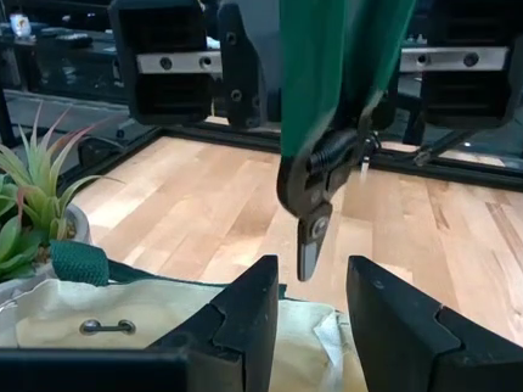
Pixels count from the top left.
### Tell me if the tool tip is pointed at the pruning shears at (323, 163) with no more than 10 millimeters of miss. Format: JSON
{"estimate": false}

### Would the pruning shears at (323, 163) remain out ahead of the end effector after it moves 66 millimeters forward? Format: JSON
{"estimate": false}

